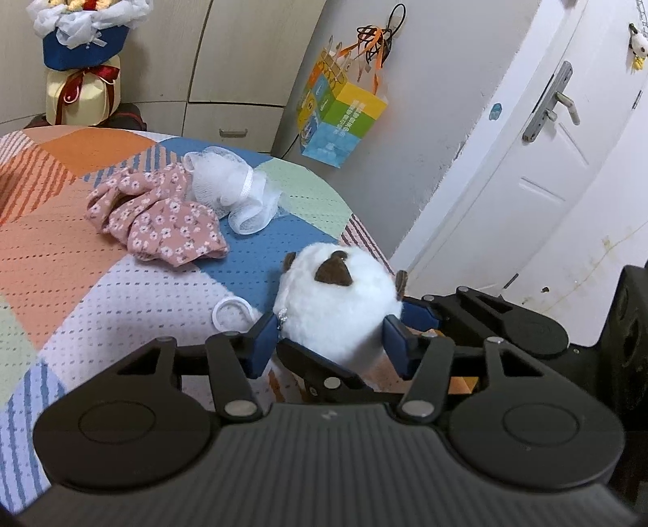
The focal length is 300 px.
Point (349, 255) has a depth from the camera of 0.16 m.
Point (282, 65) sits 0.82 m from the camera.
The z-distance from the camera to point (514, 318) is 0.14 m.
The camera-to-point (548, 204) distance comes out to 0.82 m.
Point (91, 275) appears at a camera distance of 0.15 m.
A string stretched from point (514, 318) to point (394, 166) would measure 0.51 m.
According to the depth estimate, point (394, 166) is 0.61 m from the camera.
